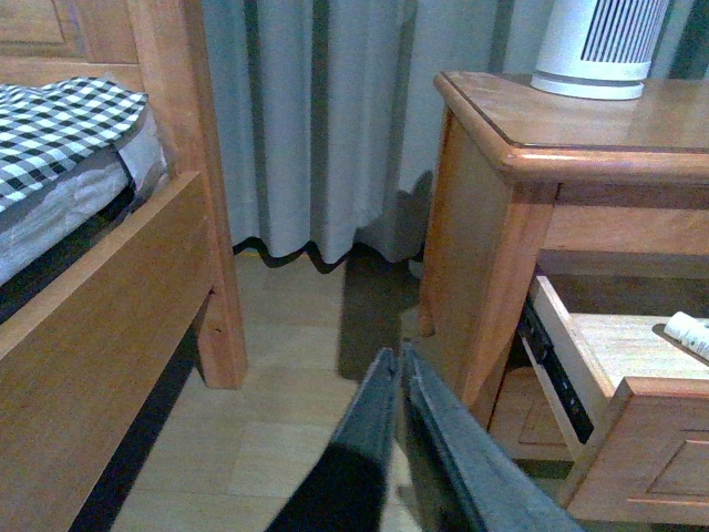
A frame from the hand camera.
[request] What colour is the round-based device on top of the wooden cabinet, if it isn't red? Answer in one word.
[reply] White
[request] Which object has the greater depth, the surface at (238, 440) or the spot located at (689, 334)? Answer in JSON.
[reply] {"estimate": "surface at (238, 440)"}
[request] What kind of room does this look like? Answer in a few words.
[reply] A bedroom
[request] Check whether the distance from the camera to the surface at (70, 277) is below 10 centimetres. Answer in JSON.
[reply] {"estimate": false}
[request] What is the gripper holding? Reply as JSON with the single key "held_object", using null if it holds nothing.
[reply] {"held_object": null}
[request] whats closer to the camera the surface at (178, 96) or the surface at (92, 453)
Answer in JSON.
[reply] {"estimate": "surface at (92, 453)"}
